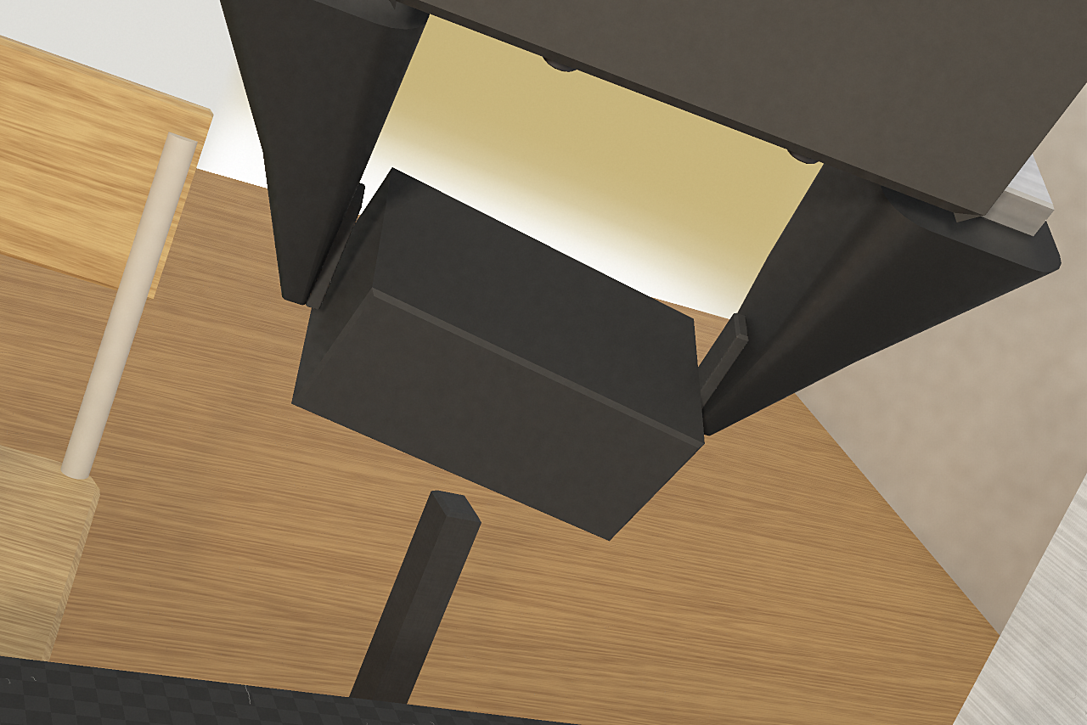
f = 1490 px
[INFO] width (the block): 40 mm.
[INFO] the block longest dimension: 62 mm.
